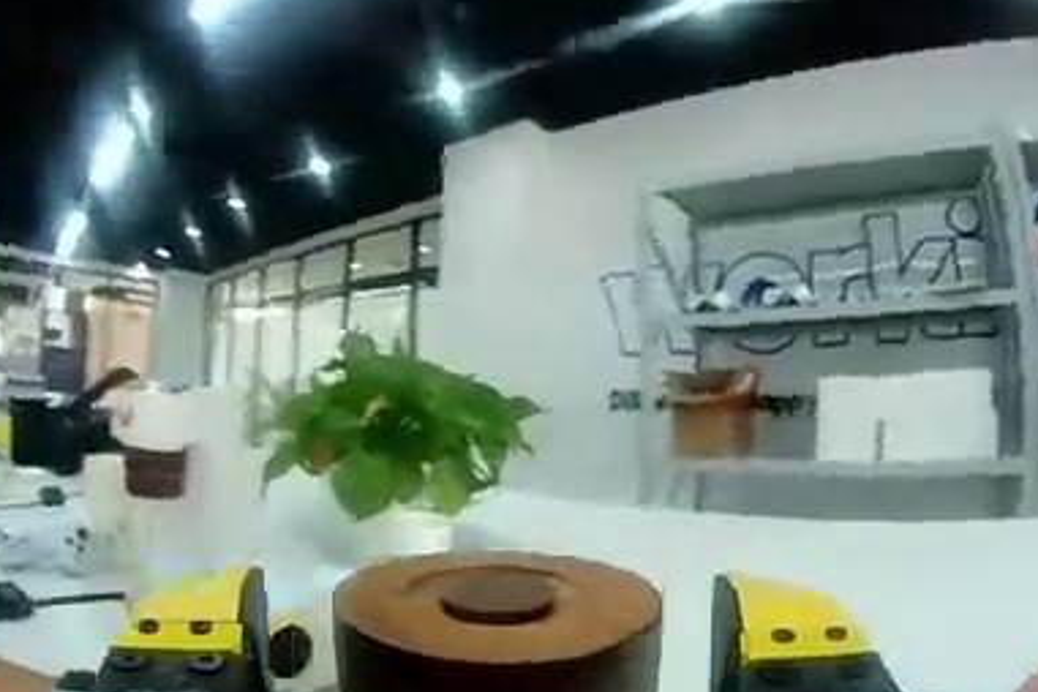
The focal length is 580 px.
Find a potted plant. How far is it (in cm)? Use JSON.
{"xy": [407, 437], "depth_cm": 68.2}
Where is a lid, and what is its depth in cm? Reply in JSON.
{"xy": [508, 655], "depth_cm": 8.4}
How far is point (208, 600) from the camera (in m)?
0.083
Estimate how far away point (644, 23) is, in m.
2.724
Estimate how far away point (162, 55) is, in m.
2.679
